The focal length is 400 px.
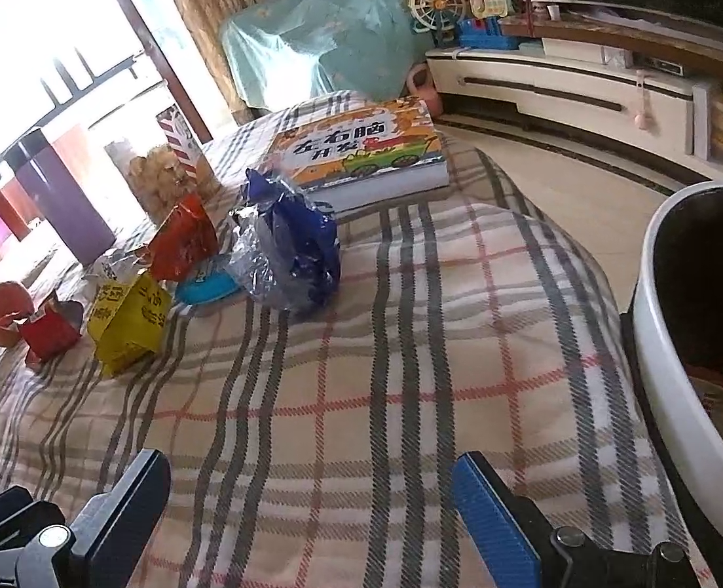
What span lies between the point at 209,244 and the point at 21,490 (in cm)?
20.5

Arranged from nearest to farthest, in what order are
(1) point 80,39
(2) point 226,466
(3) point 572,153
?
(2) point 226,466 → (3) point 572,153 → (1) point 80,39

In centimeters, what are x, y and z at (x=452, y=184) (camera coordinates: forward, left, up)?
(27.3, -6.5, 7.7)

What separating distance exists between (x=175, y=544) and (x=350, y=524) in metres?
0.080

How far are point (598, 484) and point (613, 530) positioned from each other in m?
0.016

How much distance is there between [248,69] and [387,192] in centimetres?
213.8

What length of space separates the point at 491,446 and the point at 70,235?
0.521 m

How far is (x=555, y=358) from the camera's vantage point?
13.5cm

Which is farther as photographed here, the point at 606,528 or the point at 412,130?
the point at 412,130

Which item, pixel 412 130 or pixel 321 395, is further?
pixel 412 130

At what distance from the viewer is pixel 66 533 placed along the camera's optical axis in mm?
55

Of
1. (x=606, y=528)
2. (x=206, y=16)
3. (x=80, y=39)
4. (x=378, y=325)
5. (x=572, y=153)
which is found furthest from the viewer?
(x=80, y=39)

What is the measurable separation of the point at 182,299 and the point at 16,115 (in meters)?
4.015

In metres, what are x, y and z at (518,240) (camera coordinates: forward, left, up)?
(0.196, -0.081, 0.029)

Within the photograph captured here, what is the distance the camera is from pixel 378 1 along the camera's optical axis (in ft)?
4.884

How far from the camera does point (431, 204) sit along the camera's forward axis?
0.246 m

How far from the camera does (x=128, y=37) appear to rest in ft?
8.839

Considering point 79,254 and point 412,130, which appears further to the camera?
point 79,254

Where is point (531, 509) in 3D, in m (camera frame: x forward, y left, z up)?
(0.079, -0.042, -0.048)

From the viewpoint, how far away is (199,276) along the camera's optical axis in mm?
246

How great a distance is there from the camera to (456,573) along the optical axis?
0.105 meters

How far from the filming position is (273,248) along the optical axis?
0.598 feet

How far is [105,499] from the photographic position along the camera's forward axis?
0.071 metres
